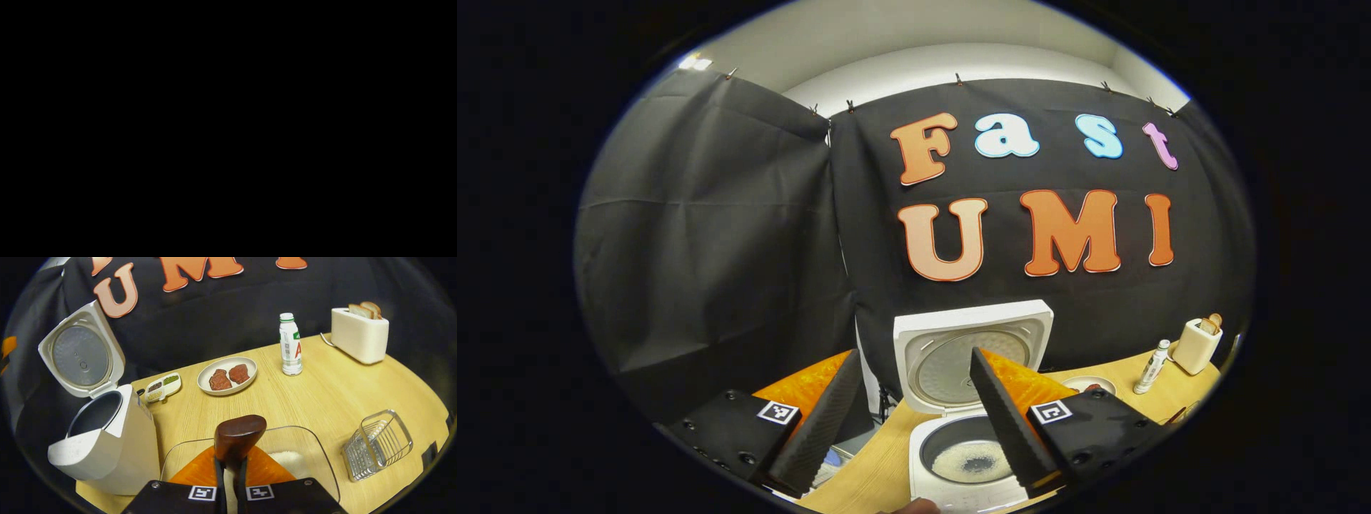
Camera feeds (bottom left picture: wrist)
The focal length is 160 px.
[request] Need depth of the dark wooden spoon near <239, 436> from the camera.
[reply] 83 mm from the camera.
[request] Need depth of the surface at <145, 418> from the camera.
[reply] 343 mm from the camera.
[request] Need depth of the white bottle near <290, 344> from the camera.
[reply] 389 mm from the camera.
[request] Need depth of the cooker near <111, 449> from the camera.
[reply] 167 mm from the camera.
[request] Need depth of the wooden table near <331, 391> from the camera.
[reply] 345 mm from the camera.
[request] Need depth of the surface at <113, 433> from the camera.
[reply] 215 mm from the camera.
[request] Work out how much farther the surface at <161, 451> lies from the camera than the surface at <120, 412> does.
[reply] 78 mm.
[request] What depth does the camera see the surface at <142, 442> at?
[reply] I'd say 271 mm.
